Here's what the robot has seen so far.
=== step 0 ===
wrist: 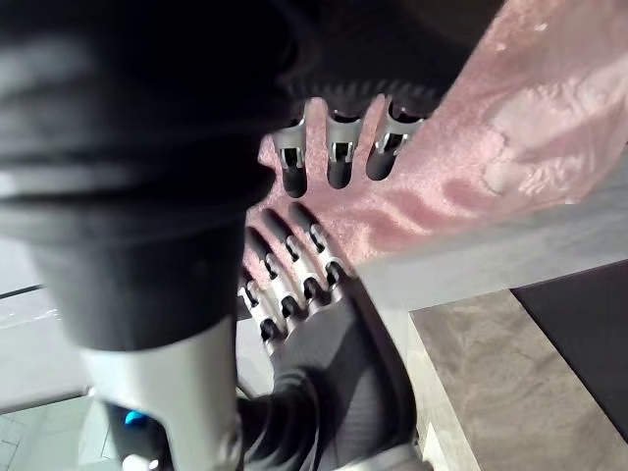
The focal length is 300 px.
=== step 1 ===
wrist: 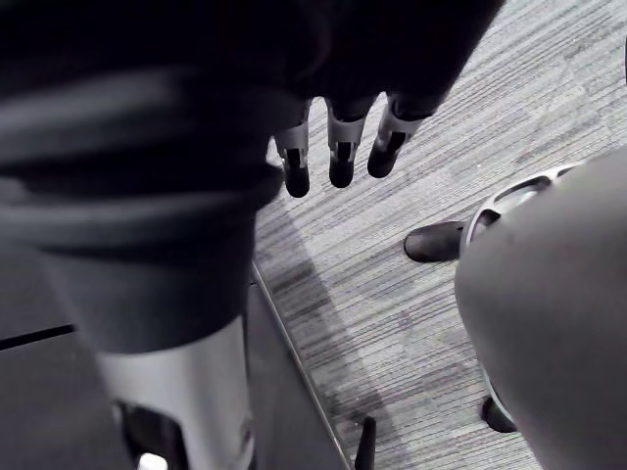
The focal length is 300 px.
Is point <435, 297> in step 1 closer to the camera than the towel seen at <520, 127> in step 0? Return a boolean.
False

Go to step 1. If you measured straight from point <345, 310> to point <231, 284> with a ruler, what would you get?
About 0.568 m.

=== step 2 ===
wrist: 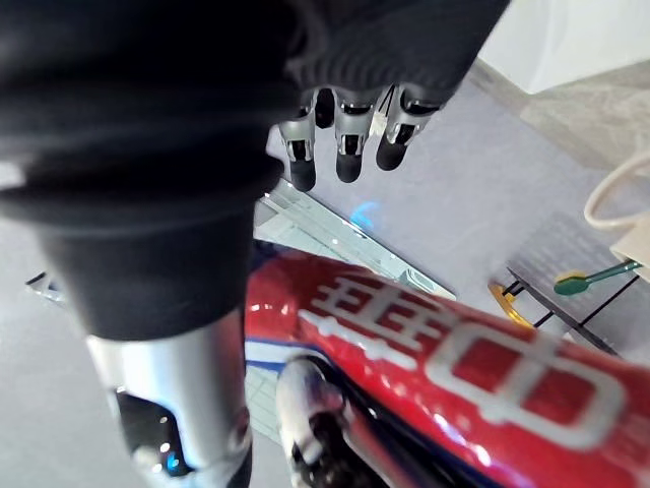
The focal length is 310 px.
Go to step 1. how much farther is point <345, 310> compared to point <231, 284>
About 0.545 m.

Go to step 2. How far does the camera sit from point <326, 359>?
About 0.084 m.

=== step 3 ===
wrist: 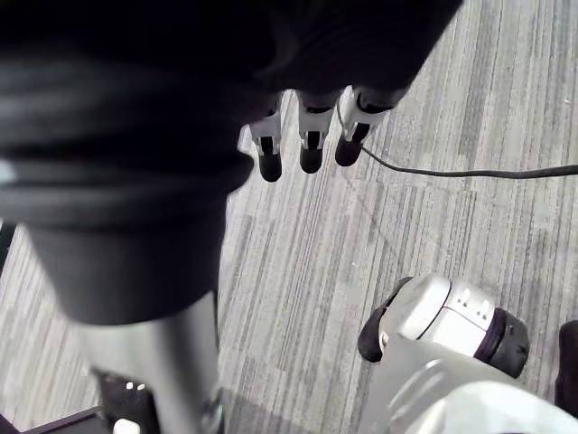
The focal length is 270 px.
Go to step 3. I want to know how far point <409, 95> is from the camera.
About 0.619 m.

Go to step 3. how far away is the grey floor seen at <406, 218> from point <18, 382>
About 1.528 m.

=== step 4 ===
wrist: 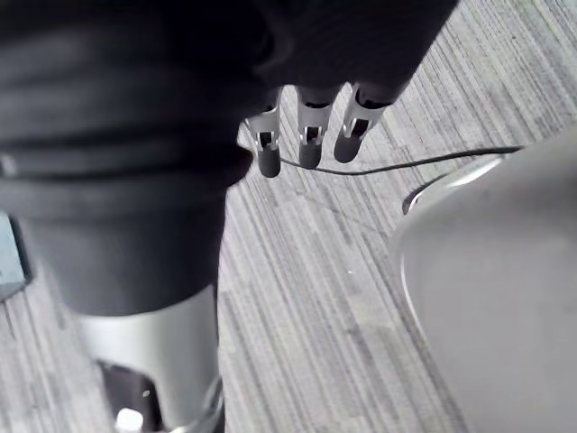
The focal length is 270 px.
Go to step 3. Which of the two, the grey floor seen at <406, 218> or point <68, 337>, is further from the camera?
Point <68, 337>.

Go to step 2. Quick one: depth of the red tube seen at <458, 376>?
About 0.066 m.

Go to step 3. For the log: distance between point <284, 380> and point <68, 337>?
About 0.824 m.

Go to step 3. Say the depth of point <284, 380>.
About 0.632 m.

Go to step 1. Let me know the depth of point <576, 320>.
About 0.119 m.

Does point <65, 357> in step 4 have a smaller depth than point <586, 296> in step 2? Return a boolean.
False

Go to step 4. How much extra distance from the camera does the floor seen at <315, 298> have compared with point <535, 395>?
About 0.388 m.

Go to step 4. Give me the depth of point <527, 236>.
About 0.183 m.

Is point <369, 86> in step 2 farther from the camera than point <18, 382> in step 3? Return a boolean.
False

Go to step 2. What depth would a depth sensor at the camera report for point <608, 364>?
About 0.062 m.

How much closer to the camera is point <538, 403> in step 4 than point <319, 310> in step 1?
0.429 m.

